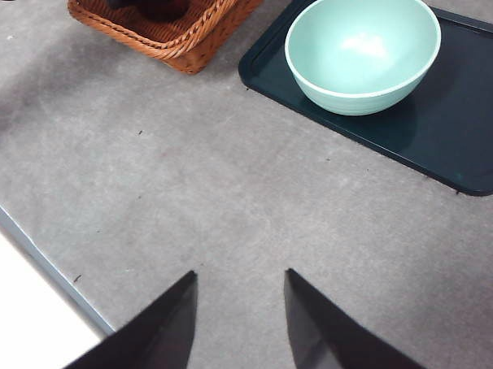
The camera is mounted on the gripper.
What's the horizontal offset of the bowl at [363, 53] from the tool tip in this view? 119 millimeters to the right, more or less.
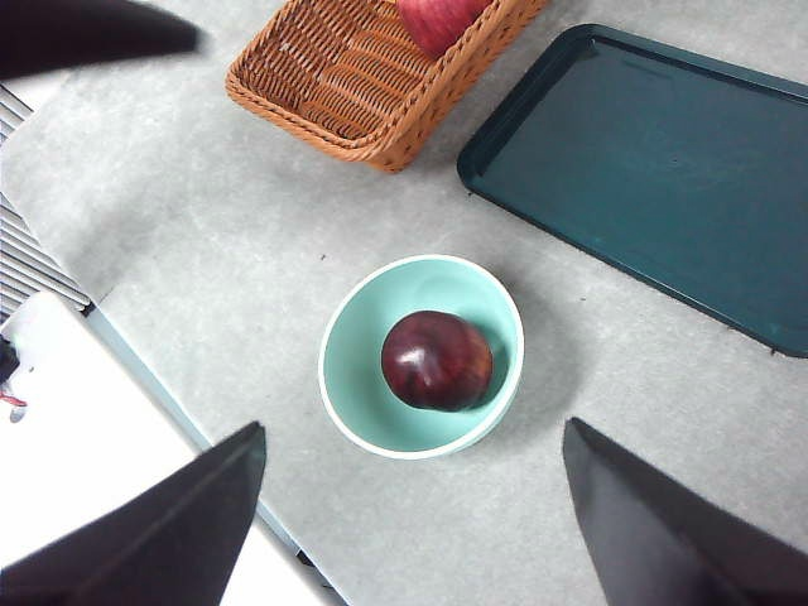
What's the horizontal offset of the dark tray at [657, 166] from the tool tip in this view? 158 millimeters to the right, more or less.
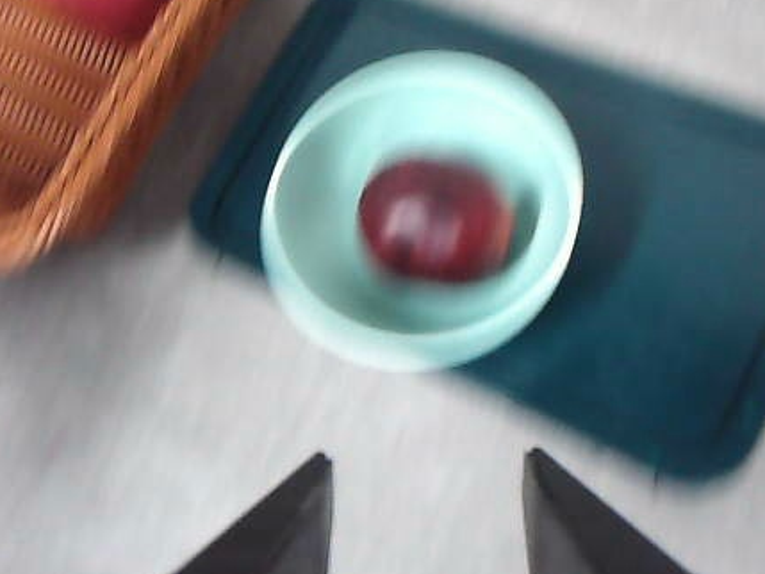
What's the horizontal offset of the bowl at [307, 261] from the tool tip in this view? 47 millimeters to the left, more or less.
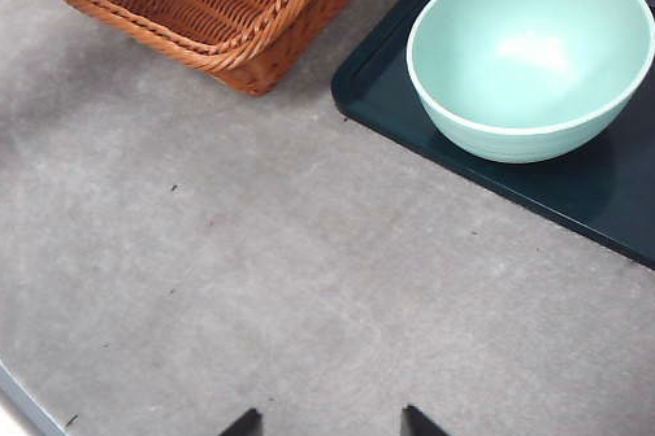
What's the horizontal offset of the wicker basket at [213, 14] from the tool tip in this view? 87 millimeters to the left, more or less.
